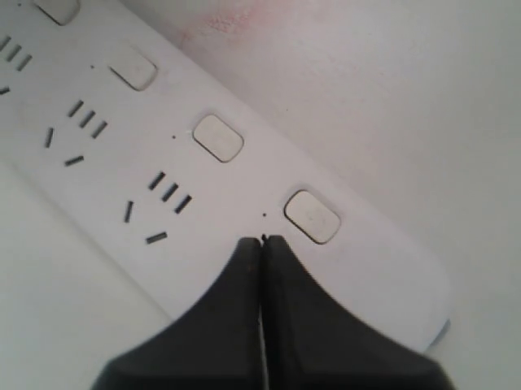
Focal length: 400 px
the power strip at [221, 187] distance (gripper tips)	1.6 inches
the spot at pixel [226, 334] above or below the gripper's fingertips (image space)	below
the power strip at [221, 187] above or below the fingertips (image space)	above
